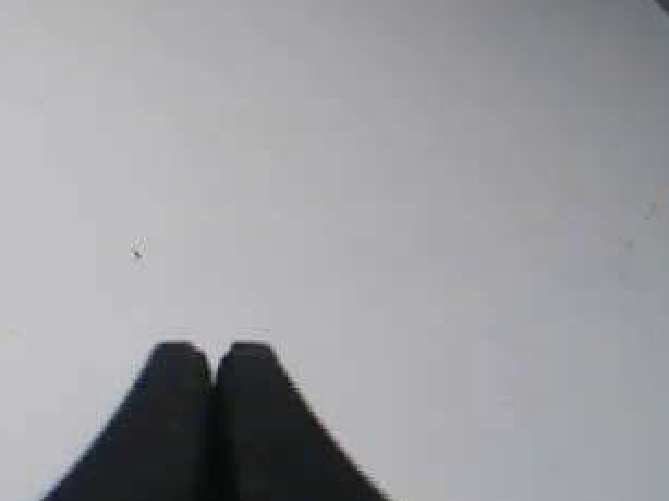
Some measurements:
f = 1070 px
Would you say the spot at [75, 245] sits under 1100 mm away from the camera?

Yes

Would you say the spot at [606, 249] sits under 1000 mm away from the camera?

Yes

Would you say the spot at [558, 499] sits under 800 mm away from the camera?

Yes

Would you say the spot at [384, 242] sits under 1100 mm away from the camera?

Yes

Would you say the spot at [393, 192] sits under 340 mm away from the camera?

No

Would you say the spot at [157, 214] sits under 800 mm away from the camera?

Yes

